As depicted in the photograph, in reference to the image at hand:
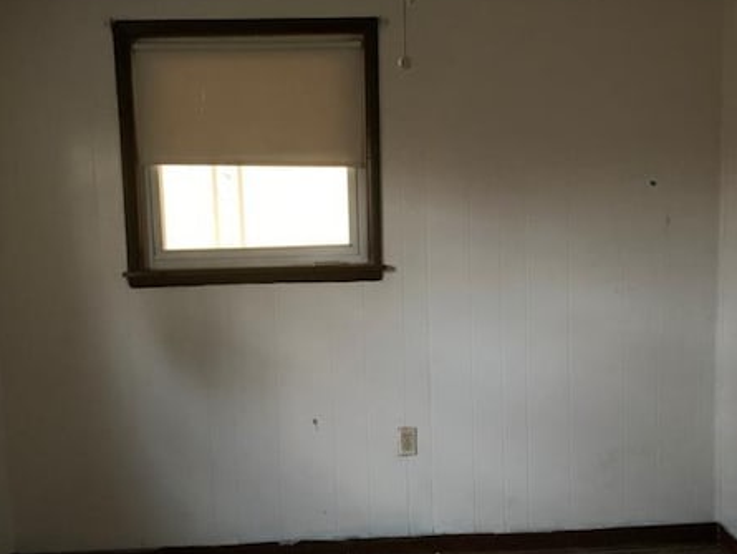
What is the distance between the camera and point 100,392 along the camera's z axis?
2993 mm

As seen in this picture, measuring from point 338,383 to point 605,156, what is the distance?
1367 millimetres

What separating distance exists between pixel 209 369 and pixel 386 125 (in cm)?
117

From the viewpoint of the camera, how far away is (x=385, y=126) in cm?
294

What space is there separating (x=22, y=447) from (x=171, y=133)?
53.5 inches

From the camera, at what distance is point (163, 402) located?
3009 mm

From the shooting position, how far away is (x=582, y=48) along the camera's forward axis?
9.72 ft

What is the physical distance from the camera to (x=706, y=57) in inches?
117

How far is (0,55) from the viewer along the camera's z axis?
285cm

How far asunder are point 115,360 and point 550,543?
1.89 meters

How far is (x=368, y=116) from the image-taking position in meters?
2.91

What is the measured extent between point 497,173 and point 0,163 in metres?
1.88

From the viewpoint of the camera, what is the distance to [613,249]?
3.02 meters

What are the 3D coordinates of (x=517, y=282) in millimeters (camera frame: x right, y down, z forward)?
(587, 23, 3022)

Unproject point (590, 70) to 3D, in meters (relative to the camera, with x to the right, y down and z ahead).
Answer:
(0.85, -0.79, 2.97)

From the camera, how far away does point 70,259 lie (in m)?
2.94

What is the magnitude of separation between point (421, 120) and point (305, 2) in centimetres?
62

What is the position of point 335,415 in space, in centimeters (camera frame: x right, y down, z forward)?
(-13, 55, 304)
